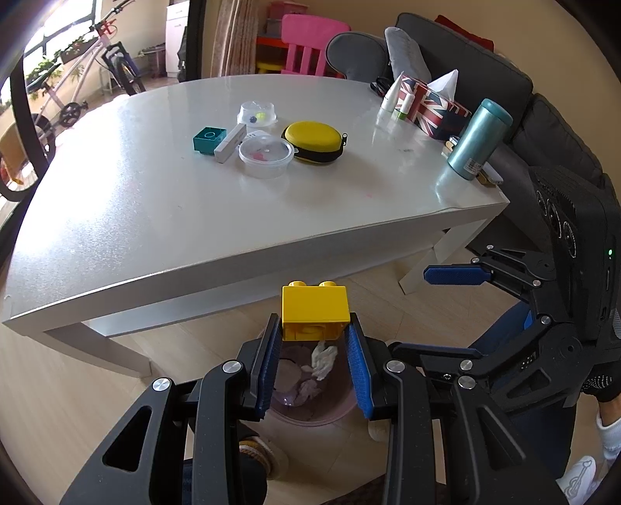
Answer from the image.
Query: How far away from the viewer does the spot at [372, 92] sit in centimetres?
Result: roughly 52.9 centimeters
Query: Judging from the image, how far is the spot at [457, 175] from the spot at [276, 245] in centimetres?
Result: roughly 36.7 centimeters
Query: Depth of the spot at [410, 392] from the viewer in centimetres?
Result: roughly 6.4 centimeters
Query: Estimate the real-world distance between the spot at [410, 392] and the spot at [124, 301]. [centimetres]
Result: roughly 23.1 centimeters
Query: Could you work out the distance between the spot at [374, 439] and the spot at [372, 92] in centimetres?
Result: roughly 93.5 centimeters
